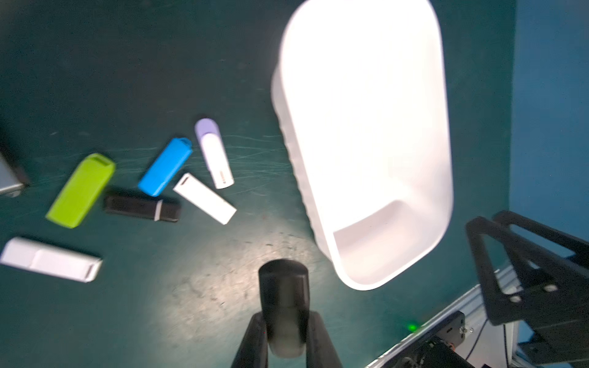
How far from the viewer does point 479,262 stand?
0.179 m

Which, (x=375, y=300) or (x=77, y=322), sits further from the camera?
(x=375, y=300)

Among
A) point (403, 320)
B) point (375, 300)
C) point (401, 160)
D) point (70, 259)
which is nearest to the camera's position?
point (70, 259)

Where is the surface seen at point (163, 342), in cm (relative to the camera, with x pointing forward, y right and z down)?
(21.4, -13.4, 14.8)

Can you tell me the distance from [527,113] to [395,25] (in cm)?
33.2

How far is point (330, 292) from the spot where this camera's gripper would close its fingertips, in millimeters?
208

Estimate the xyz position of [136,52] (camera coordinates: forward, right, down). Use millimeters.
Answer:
(166, -126, -105)

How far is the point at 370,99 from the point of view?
24.7 cm

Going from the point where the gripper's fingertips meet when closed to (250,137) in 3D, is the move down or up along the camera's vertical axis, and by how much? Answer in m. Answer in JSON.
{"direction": "up", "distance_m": 0.101}

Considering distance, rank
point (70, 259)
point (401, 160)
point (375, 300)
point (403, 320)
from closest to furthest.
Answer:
point (70, 259), point (401, 160), point (375, 300), point (403, 320)

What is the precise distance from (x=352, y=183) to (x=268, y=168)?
11.0 centimetres

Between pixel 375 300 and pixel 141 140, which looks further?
pixel 375 300

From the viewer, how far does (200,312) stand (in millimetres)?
223

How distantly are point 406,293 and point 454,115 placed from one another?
0.269 m

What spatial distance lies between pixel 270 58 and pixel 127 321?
27.7cm

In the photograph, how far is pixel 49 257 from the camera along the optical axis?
166 millimetres

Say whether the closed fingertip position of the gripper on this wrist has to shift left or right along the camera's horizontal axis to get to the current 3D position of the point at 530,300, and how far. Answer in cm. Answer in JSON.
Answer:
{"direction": "right", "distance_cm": 17.9}

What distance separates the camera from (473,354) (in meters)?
0.451

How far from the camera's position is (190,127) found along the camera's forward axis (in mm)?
189

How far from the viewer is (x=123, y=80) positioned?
0.166 m

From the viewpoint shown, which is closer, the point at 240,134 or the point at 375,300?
the point at 240,134

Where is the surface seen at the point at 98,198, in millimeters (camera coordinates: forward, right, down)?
(174, -165, 6)

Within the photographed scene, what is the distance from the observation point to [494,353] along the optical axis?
0.490 metres

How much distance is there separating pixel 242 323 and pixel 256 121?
0.215m

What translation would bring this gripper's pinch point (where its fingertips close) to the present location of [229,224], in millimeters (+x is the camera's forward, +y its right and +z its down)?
(121, -67, -17)

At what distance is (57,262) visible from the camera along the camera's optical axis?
16.9 cm

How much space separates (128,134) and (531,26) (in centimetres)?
56.5
